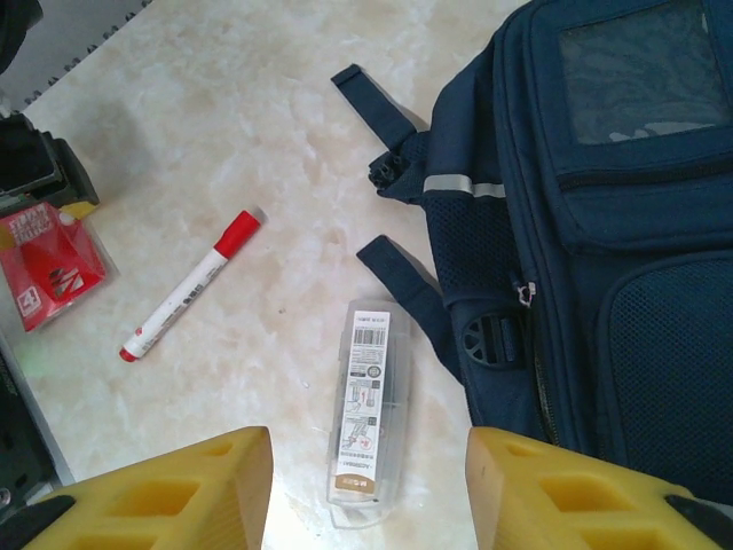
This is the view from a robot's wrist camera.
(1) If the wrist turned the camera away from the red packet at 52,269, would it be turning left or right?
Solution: right
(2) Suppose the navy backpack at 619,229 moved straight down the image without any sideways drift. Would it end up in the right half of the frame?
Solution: yes
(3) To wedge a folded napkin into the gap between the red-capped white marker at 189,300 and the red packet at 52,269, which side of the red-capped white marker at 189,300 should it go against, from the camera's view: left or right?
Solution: left
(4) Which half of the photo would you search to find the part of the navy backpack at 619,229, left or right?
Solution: right
